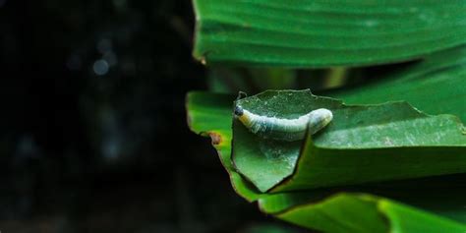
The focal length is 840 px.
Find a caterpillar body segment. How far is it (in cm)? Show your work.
Location: (284, 124)
Edge pixels: (238, 119), (329, 122)
Apparent span = √((329 - 238)² + (122 - 119)²) = 91 px
Actual span ≈ 4.0 cm
Distance = focal length × actual span / apparent span = 840 × 4.0 / 91 = 36.9 cm
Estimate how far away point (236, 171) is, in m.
0.365
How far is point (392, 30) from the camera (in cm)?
46.6
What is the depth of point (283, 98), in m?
0.382
